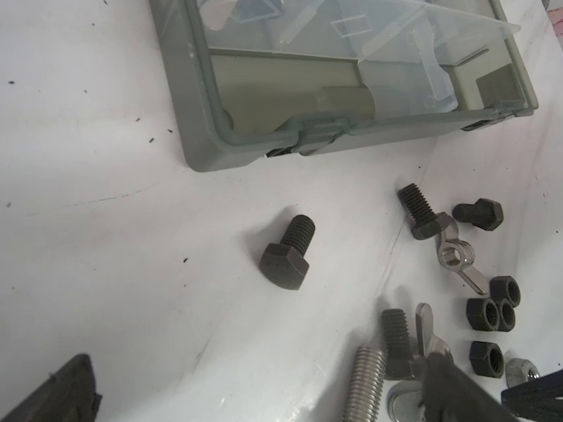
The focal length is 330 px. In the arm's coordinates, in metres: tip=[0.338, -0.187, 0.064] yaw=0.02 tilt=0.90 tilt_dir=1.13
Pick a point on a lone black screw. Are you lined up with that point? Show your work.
Lone black screw: pixel (287, 252)
Where the gripper would land if lowered straight down: (190, 351)
Gap right in the picture ≈ 0.037 m
Gap up in the picture ≈ 0.039 m
Picture right, in the arm's axes = (cos(yaw), sin(yaw)) = (cos(0.02), sin(0.02)) = (1.000, 0.020)
Picture up, in the arm's axes = (-sin(yaw), cos(yaw)) = (-0.020, 1.000)
Move = gap right · picture right + gap up · picture up = 0.037 · (1.000, 0.020) + 0.039 · (-0.020, 1.000) = (0.036, 0.040) m
Target = tip + move = (0.338, -0.187) + (0.036, 0.040) = (0.374, -0.147) m
Length of the move = √(0.036² + 0.040²) = 0.054 m
Lined up (within 0.02 m)? 0.054 ≥ 0.02, so no
